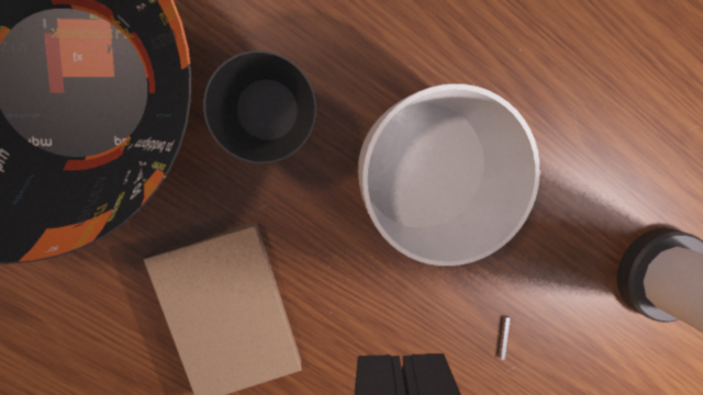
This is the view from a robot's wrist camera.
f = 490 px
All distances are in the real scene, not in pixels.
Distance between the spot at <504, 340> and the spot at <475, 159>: 17.7 centimetres
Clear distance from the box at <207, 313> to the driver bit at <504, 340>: 19.0 centimetres
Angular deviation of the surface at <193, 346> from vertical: 90°
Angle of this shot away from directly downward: 12°
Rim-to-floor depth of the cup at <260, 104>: 9.6 centimetres
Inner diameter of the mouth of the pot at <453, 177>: 12.6 centimetres
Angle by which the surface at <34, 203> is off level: 62°
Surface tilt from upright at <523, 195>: 3°
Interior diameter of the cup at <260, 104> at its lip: 6.7 centimetres
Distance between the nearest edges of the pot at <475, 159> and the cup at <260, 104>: 4.3 centimetres
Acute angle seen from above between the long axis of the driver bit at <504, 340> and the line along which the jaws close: 85°
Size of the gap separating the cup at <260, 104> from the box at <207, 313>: 6.7 centimetres
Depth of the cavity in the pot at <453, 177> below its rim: 7.7 centimetres
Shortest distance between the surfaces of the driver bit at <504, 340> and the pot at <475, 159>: 10.7 centimetres
